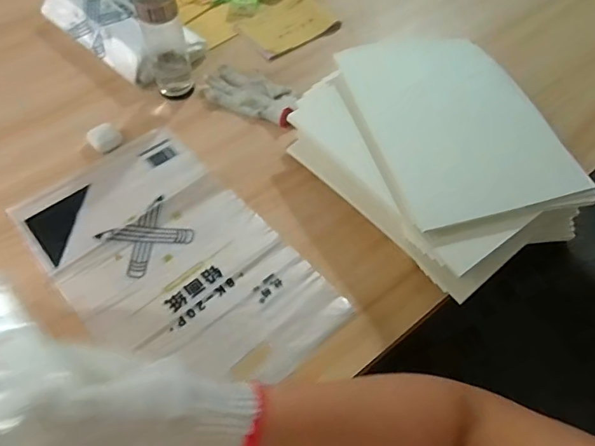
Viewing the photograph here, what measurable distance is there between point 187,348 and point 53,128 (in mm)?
467

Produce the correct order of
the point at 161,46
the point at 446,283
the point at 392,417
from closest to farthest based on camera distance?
the point at 392,417
the point at 446,283
the point at 161,46

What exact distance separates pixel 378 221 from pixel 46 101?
24.72 inches

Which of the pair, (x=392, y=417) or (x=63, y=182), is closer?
(x=392, y=417)

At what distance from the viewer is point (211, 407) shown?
0.277m

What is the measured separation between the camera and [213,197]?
0.744 metres

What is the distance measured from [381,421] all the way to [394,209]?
1.199 feet

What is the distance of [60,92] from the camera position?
2.855 ft

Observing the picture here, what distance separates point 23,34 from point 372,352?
937 millimetres

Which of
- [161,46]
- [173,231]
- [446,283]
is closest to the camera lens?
[446,283]

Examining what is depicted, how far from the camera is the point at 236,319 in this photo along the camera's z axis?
65.0 cm

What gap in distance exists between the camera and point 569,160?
2.187 feet

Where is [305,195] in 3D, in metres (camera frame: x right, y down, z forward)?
(0.013, -0.043, 0.746)

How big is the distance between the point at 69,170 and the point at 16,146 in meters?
0.110

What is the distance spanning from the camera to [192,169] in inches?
30.04

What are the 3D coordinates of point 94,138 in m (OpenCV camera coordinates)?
(-0.333, -0.139, 0.789)

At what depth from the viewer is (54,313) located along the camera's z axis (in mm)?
647

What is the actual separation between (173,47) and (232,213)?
0.310 meters

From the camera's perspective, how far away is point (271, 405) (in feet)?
1.029

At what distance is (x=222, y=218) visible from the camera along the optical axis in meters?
0.728

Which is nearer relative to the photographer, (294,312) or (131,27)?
(294,312)

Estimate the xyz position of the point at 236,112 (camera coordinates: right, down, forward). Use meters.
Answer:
(-0.108, -0.197, 0.848)
